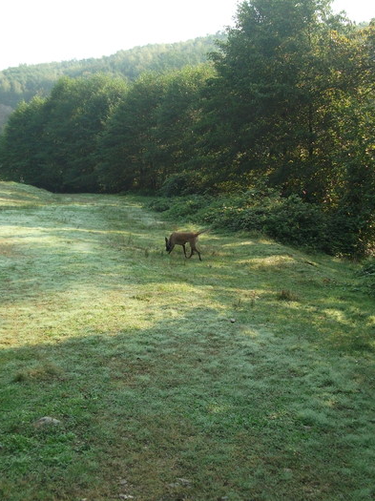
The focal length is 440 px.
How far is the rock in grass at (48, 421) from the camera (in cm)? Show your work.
Edge pixels: (35, 422), (61, 421)
Real span ≈ 29.6 cm
Span in pixels = √((61 - 35)² + (422 - 421)²) = 26 px
Distance from the camera = focal length · real span / span in pixels = 440 · 29.6 / 26 = 500.9 cm
